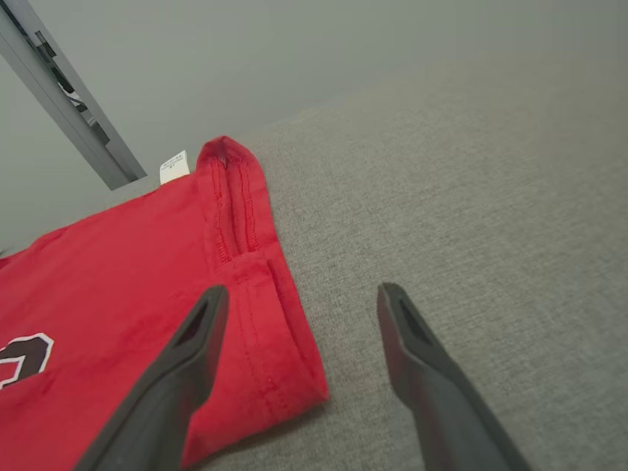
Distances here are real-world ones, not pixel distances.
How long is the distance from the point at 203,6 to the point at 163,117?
17.5cm

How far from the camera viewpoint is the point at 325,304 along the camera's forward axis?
0.162 m

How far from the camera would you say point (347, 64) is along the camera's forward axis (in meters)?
0.604

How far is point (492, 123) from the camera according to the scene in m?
0.240

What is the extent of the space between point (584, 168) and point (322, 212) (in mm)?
132

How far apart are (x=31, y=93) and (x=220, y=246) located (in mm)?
543

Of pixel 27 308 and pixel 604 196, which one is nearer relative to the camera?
pixel 604 196

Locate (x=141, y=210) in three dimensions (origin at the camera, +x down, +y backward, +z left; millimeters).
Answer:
(-18, -274, 130)

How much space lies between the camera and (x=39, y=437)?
0.458 ft

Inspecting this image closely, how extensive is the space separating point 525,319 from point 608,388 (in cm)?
3.2

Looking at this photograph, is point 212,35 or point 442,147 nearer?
point 442,147

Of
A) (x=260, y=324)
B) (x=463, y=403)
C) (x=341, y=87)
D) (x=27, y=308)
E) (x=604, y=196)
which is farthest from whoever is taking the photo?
(x=341, y=87)

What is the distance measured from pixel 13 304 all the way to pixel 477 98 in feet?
1.127

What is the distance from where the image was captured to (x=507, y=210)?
0.584ft

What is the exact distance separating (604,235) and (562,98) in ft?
0.431

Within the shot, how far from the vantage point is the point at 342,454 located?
11.6 cm

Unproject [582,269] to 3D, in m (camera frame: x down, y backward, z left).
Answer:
(0.013, -0.144, -0.104)

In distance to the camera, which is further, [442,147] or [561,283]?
[442,147]

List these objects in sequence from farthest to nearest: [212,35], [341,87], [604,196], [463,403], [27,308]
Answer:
[341,87] > [212,35] > [27,308] > [604,196] > [463,403]

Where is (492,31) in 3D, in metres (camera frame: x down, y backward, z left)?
(-0.321, -0.610, -0.280)

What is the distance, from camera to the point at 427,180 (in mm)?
211

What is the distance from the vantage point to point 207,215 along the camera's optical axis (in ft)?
0.774

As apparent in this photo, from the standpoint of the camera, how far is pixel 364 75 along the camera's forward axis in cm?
62.0
